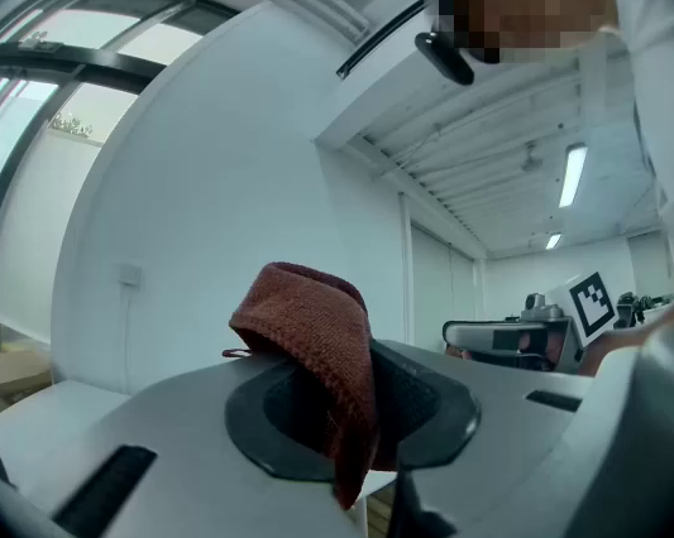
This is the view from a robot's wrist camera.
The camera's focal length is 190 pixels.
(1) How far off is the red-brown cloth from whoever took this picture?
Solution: 9.0 cm
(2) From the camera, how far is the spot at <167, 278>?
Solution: 67.0 cm
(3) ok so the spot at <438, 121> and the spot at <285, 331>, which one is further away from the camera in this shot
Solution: the spot at <438, 121>
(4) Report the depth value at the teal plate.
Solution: not in the image
